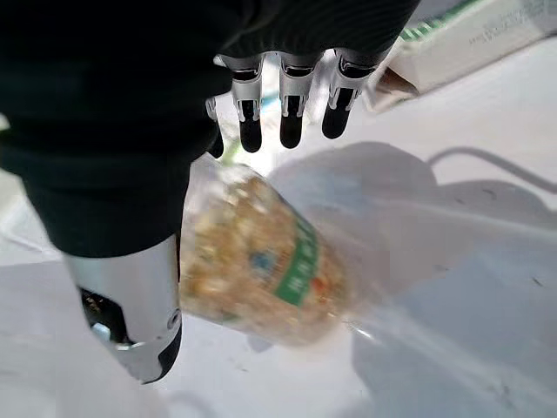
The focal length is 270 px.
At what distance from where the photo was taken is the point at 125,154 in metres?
0.048

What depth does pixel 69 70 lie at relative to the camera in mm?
40

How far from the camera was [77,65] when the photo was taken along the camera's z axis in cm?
4.0

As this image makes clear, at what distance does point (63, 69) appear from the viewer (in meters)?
0.040

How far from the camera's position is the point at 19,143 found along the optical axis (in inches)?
1.76

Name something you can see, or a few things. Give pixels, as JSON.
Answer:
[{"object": "medicine", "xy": [261, 260]}]
